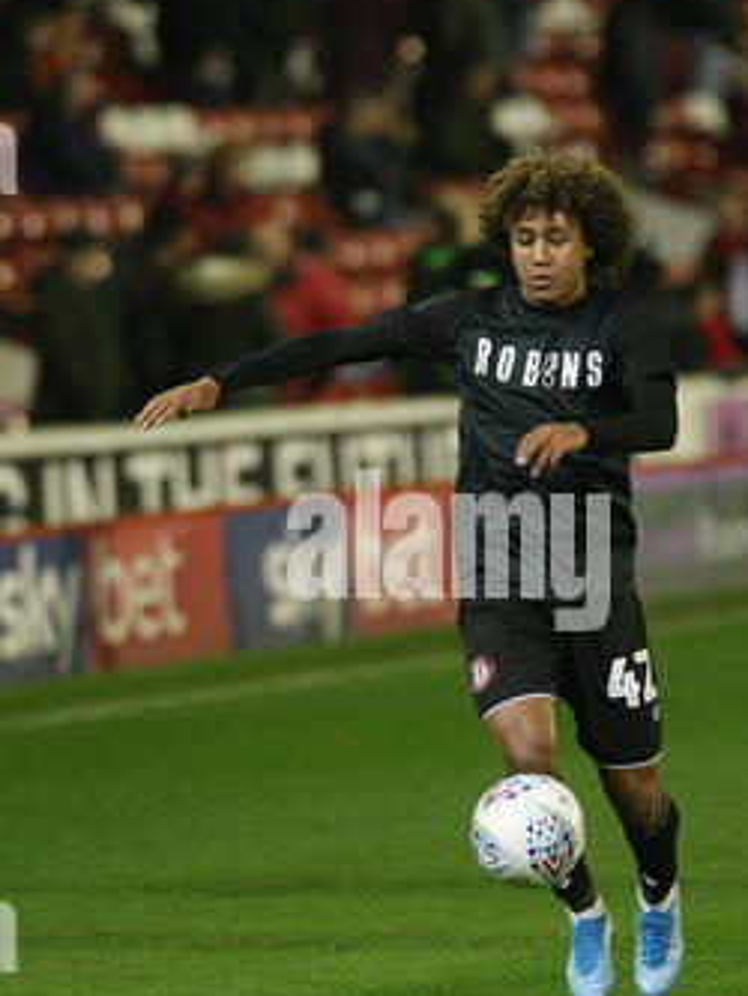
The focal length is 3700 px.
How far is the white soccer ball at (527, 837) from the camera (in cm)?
913.3
